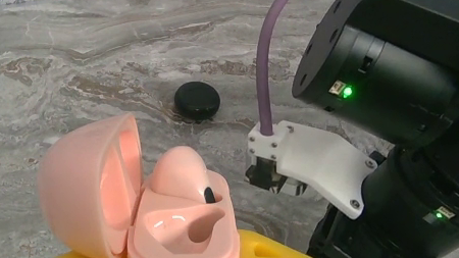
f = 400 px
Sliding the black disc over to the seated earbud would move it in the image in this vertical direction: down.
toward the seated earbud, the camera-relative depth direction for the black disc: closer
